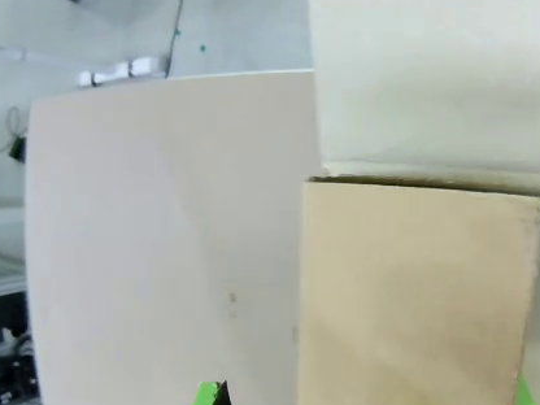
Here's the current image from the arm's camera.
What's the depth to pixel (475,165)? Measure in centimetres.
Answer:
17.6 centimetres
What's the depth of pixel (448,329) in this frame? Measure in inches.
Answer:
6.1 inches
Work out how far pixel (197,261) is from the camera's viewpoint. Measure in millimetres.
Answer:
379 millimetres
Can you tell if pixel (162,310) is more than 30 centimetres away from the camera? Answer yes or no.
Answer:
Yes
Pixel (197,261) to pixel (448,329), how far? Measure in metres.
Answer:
0.255 metres
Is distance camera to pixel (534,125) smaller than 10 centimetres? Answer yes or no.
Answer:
No
